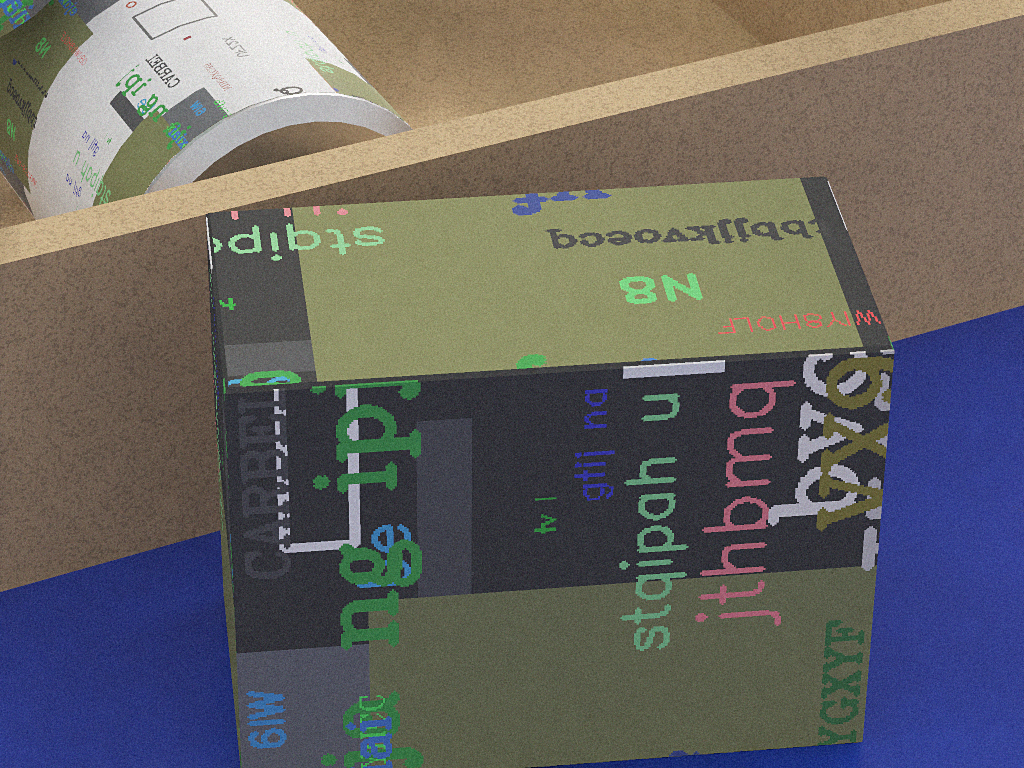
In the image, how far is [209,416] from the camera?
2.312 feet

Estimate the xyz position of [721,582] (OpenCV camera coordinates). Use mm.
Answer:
(38, 36, 640)

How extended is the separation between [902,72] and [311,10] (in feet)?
0.684

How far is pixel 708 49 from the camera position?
0.884 meters

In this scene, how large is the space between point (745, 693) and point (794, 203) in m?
0.091

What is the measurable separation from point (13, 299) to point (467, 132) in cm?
9.9

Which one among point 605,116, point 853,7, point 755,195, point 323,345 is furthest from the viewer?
point 853,7

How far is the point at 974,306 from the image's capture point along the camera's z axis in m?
0.786

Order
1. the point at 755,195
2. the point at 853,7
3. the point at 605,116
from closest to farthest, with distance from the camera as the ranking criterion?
the point at 755,195 < the point at 605,116 < the point at 853,7

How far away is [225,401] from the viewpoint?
605mm

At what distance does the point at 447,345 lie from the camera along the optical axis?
616 mm

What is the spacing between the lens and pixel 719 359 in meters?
0.613

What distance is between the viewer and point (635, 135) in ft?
2.353

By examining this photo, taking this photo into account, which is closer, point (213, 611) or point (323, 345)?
point (323, 345)

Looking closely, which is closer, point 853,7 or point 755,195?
point 755,195

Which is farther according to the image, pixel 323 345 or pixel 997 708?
pixel 997 708

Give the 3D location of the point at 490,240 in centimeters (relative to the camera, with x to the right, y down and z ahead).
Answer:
(-0.4, -2.6, 64.4)

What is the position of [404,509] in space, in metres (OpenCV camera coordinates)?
(-0.019, 0.022, 0.622)

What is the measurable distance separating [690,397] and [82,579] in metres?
0.152

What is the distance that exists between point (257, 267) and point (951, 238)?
197 mm

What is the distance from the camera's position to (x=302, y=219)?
650mm

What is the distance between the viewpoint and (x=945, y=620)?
2.291ft

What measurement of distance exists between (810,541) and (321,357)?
0.096m
